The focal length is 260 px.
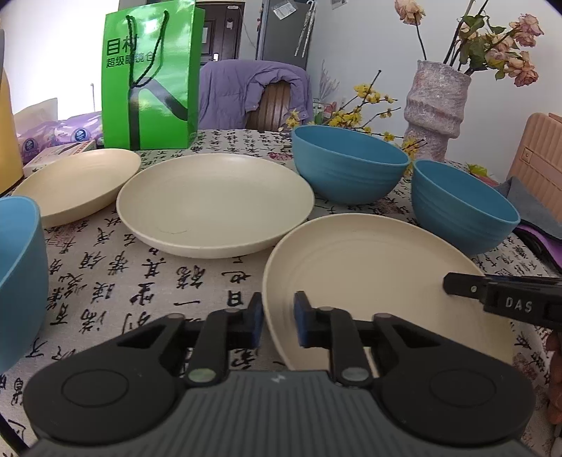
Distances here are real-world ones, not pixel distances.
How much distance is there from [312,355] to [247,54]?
493.3 centimetres

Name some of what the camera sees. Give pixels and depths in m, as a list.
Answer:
- tablecloth (141, 281): 0.182 m

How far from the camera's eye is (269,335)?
160 mm

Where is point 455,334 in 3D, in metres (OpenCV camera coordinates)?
(0.142, 0.081, 0.167)

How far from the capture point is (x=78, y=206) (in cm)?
20.4

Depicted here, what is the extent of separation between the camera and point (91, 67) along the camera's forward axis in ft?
5.62

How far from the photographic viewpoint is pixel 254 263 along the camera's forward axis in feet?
0.71

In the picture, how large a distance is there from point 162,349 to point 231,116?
42.57 inches

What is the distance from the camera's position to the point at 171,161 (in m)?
0.31

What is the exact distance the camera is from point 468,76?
1.220 ft

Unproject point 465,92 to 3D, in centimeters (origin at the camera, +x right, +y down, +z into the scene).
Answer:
(40.3, -30.7, 39.9)

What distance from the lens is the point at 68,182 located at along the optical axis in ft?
0.99

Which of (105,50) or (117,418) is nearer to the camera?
(117,418)

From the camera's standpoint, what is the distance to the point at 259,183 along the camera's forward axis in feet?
1.05

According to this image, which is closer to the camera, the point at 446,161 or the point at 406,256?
the point at 406,256

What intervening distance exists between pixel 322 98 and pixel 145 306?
7.936 ft

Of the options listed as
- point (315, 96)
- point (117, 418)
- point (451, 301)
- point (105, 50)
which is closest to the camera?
point (117, 418)

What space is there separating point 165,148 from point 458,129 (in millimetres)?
605
